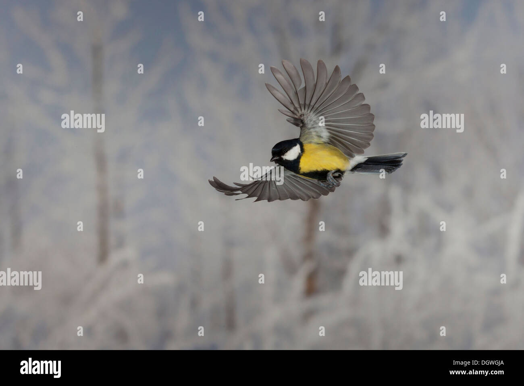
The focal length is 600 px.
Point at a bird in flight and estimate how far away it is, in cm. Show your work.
Pixel: (317, 137)
Endpoints: (273, 200), (353, 84)
Size in the image = sqrt((353 - 273)^2 + (200 - 84)^2) = 141 px
Physical size ≈ 14.0 cm
Distance = focal length * physical size / size in the image = 600 * 14.0 / 141 = 59.6 cm
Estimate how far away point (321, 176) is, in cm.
60.5
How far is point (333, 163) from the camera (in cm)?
59.8
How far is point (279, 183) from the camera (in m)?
0.620
